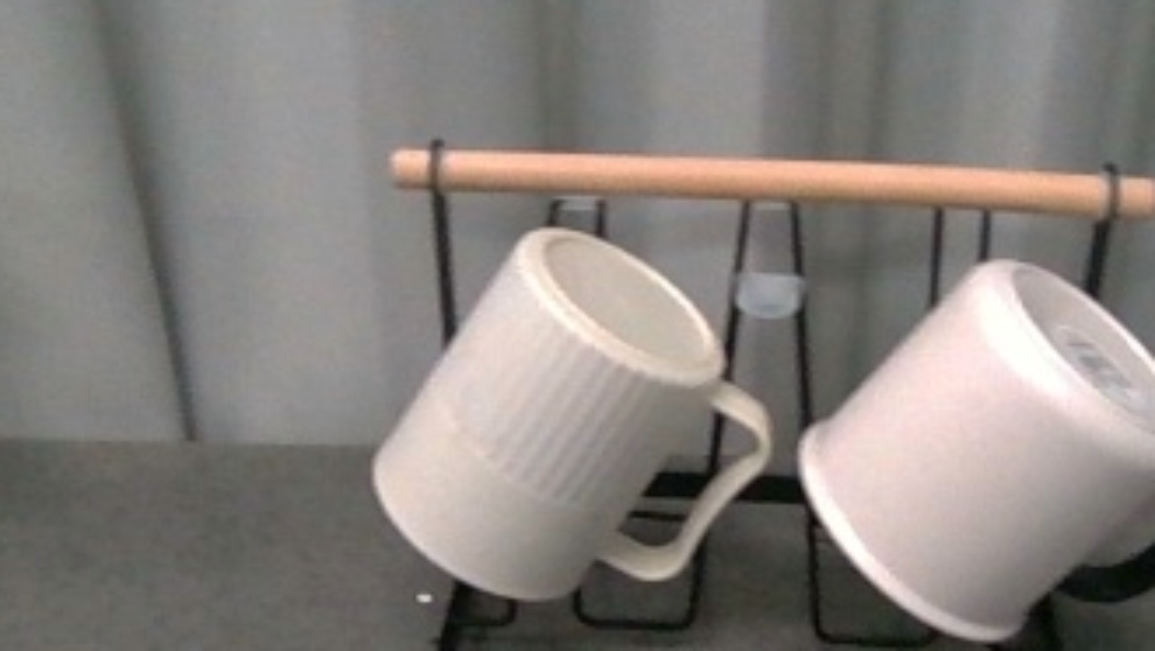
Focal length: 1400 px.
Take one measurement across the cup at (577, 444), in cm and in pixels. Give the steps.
Actual size ≈ 11.4 cm
Opposite edges: (479, 585), (681, 296)
Apparent size = √((681 − 479)² + (585 − 296)²) = 353 px
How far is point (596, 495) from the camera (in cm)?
43.4
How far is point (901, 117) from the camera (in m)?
0.59
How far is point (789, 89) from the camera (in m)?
0.56
